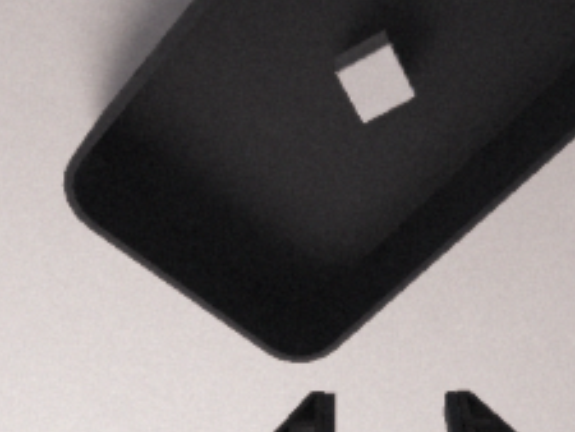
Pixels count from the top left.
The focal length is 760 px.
1. What's the depth to the cube seen at [374, 77]?
(A) 32.3 cm (B) 68.9 cm
A
2. Let me know the depth of the bin seen at [471, 21].
(A) 33.7 cm (B) 21.7 cm
A
3. In terms of distance to the camera, which is greater: the spot at pixel [200, 402] or the spot at pixel [428, 77]?
(A) the spot at pixel [428, 77] (B) the spot at pixel [200, 402]
B
